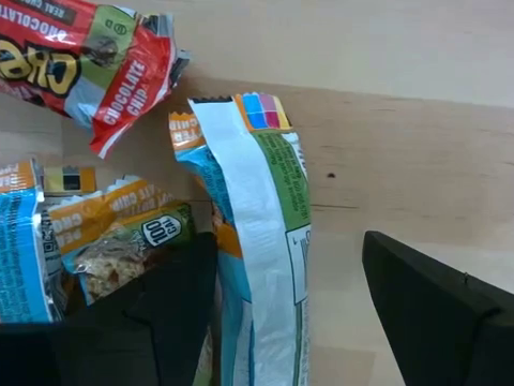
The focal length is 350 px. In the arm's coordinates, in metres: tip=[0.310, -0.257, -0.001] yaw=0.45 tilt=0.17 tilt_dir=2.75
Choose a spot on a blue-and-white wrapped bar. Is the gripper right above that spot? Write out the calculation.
Blue-and-white wrapped bar: pixel (261, 247)
Spot straight below the gripper: (298, 250)
Offset right in the image: about -0.008 m
Offset up in the image: about 0.011 m
Image right, in the arm's axes = (cos(yaw), sin(yaw)) = (cos(0.45), sin(0.45)) = (0.900, 0.435)
Image up, in the arm's axes = (-sin(yaw), cos(yaw)) = (-0.435, 0.900)
Move = offset right * image right + offset up * image up = -0.008 * (0.900, 0.435) + 0.011 * (-0.435, 0.900) = (-0.012, 0.006) m
New position = tip + move = (0.310, -0.257) + (-0.012, 0.006) = (0.298, -0.251) m
Length of the move = sqrt((-0.012)^2 + 0.006^2) = 0.013 m
Lined up (within 0.02 m)? 0.013 < 0.02, so yes
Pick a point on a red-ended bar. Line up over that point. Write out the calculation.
Red-ended bar: pixel (64, 54)
Spot straight below the gripper: (298, 250)
Offset right in the image: about -0.055 m
Offset up in the image: about 0.056 m
Image right, in the arm's axes = (cos(yaw), sin(yaw)) = (cos(0.45), sin(0.45)) = (0.900, 0.435)
Image up, in the arm's axes = (-sin(yaw), cos(yaw)) = (-0.435, 0.900)
Move = offset right * image right + offset up * image up = -0.055 * (0.900, 0.435) + 0.056 * (-0.435, 0.900) = (-0.074, 0.026) m
New position = tip + move = (0.310, -0.257) + (-0.074, 0.026) = (0.236, -0.231) m
Length of the move = sqrt((-0.074)^2 + 0.026^2) = 0.078 m
Lined up before the move (within 0.02 m)? 0.078 >= 0.02, so no
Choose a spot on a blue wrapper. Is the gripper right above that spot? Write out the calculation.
Blue wrapper: pixel (4, 241)
Spot straight below the gripper: (298, 250)
Offset right in the image: about -0.081 m
Offset up in the image: about 0.007 m
Image right, in the arm's axes = (cos(yaw), sin(yaw)) = (cos(0.45), sin(0.45)) = (0.900, 0.435)
Image up, in the arm's axes = (-sin(yaw), cos(yaw)) = (-0.435, 0.900)
Move = offset right * image right + offset up * image up = -0.081 * (0.900, 0.435) + 0.007 * (-0.435, 0.900) = (-0.076, -0.029) m
New position = tip + move = (0.310, -0.257) + (-0.076, -0.029) = (0.234, -0.286) m
Length of the move = sqrt((-0.076)^2 + (-0.029)^2) = 0.081 m
Lined up (within 0.02 m)? 0.081 >= 0.02, so no
